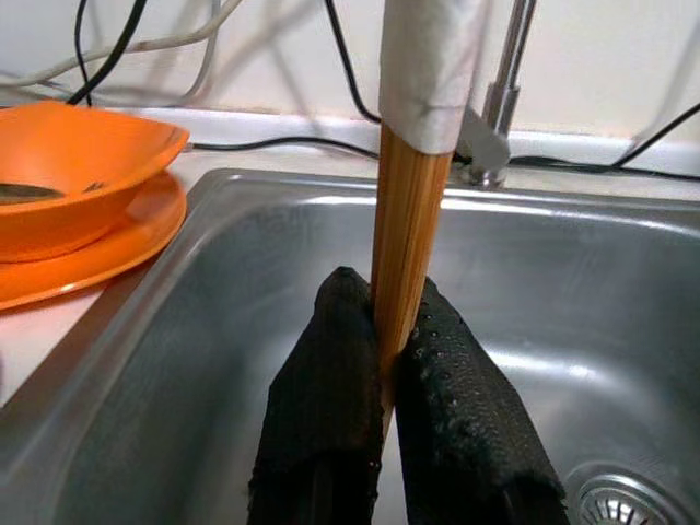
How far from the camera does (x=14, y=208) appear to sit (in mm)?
203

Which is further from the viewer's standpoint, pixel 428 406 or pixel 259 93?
pixel 259 93

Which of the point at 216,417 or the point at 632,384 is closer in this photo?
the point at 216,417

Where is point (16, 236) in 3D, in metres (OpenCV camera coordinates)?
(-0.167, -0.011, 0.221)

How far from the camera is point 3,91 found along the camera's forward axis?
1.424ft

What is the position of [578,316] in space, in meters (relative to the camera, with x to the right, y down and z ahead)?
(0.235, 0.060, 0.442)

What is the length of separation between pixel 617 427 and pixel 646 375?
2.31 inches

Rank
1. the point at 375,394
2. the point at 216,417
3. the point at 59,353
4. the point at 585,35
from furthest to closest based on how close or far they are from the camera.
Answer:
the point at 585,35, the point at 216,417, the point at 59,353, the point at 375,394

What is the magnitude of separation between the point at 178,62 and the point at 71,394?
35.0cm

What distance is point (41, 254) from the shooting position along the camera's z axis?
252 mm

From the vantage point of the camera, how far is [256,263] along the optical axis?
0.370 metres

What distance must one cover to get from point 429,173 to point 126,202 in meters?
0.254

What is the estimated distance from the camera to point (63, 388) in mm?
197

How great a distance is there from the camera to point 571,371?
0.460 meters

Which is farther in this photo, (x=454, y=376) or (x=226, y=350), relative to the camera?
(x=226, y=350)

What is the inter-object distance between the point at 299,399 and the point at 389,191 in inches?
1.25

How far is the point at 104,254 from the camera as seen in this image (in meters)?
0.268

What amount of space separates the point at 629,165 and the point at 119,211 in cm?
48.7

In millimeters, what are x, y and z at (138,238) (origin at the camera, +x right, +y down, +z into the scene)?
(-136, -12, 284)

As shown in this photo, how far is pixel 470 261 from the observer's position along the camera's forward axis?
422 mm

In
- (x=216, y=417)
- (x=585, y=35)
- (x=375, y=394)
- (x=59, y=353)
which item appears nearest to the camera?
(x=375, y=394)

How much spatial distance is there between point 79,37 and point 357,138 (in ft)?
0.906

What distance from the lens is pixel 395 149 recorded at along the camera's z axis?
6.1 centimetres
